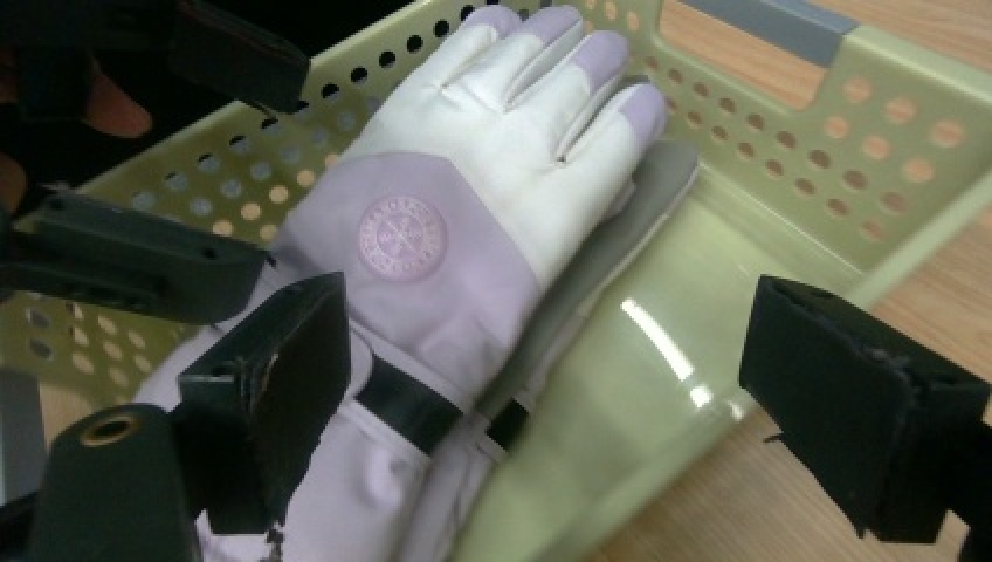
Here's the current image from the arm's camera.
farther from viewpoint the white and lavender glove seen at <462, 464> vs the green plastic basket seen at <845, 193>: the green plastic basket
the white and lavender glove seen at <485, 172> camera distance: 18 cm
